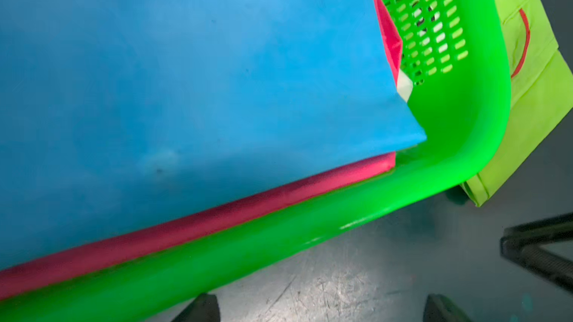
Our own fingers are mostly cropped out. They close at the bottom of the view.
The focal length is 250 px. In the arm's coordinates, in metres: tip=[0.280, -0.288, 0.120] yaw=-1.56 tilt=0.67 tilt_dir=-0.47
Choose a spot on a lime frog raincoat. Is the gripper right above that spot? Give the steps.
Lime frog raincoat: pixel (535, 104)
Spot straight below the gripper: (312, 299)
Offset right in the picture ~ 0.305 m
Offset up in the picture ~ 0.145 m
Picture right, in the arm's axes = (cos(yaw), sin(yaw)) = (cos(-1.56), sin(-1.56)) = (0.011, -1.000)
Picture up, in the arm's axes = (-sin(yaw), cos(yaw)) = (1.000, 0.011)
Move = offset right * picture right + offset up * picture up = 0.305 * (0.011, -1.000) + 0.145 * (1.000, 0.011) = (0.148, -0.303) m
Target = tip + move = (0.280, -0.288) + (0.148, -0.303) = (0.428, -0.591) m
Length of the move = sqrt(0.148**2 + (-0.303)**2) = 0.337 m
Lined up (within 0.02 m)? 0.337 >= 0.02, so no
